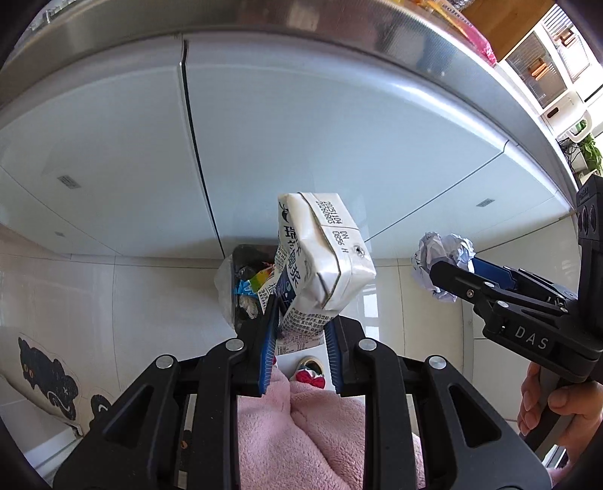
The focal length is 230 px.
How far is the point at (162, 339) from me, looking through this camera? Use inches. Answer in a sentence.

In camera coordinates, the point at (162, 339) has a depth of 25.6 in.

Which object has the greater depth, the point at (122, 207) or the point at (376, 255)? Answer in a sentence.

Comparing how far the point at (122, 207) and the point at (376, 255) are from the camera, the farther is the point at (376, 255).

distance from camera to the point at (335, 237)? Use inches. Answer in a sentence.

Judging by eye, the point at (335, 237) is 3.2 in from the camera.

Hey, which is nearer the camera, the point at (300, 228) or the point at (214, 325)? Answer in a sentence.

The nearer to the camera, of the point at (300, 228) and the point at (214, 325), is the point at (300, 228).

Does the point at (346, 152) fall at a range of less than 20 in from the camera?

yes

